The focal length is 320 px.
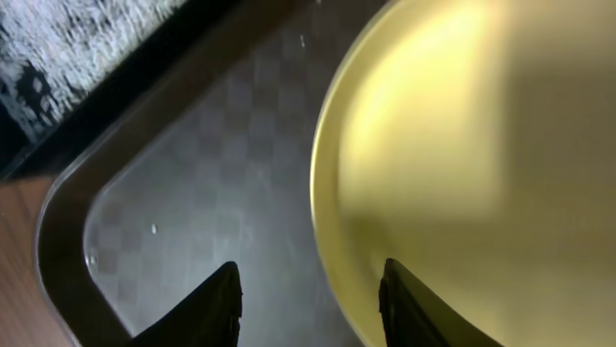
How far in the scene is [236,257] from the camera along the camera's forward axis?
15.0 cm

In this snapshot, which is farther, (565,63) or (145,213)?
(145,213)

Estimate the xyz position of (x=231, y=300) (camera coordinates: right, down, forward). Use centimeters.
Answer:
(-2.1, 3.4, 8.5)

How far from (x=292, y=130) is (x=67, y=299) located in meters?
0.137

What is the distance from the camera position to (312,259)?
0.144m

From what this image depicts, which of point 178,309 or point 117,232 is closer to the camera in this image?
point 178,309

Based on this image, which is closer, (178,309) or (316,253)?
(178,309)

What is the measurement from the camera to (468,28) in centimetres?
12.8

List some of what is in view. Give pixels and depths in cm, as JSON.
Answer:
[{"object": "yellow plate", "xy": [464, 144], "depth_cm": 13.4}]

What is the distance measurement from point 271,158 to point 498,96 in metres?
0.100

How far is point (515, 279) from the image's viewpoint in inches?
5.20

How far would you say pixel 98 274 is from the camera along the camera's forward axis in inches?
6.32

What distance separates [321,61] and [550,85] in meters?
0.095

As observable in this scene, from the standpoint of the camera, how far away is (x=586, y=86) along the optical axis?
4.98 inches

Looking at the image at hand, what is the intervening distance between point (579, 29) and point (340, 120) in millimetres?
99

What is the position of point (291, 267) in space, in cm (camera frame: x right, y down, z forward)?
(-0.8, 4.3, 14.6)

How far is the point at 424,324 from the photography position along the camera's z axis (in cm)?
6.2

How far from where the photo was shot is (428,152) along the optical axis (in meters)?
0.135
